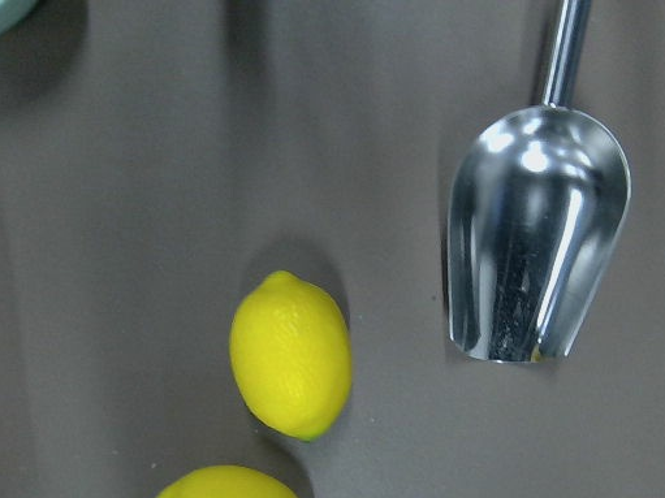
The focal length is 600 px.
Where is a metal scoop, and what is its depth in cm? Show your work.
Location: (542, 185)
Edge pixels: (467, 157), (625, 209)
Size in pixels = √((625 - 467)² + (209 - 157)²) = 166 px
Actual size ≈ 9.1 cm
Depth = focal length × actual size / size in pixels = 600 × 9.1 / 166 = 32.9 cm
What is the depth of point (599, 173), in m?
0.323
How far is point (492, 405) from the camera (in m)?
0.370
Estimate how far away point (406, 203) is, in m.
0.358
